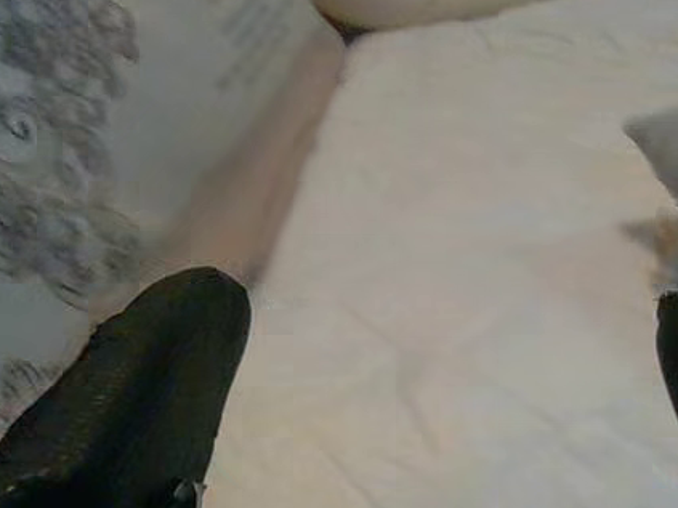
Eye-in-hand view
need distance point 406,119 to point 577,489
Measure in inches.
They're about 23.4 inches apart.
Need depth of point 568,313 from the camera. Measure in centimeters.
I'd say 46.1 centimeters.
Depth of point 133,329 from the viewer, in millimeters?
Approximately 80 millimeters.
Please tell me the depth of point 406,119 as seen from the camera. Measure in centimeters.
I'd say 85.7 centimeters.
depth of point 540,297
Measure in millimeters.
Maybe 483 millimeters.
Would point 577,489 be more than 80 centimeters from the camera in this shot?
No
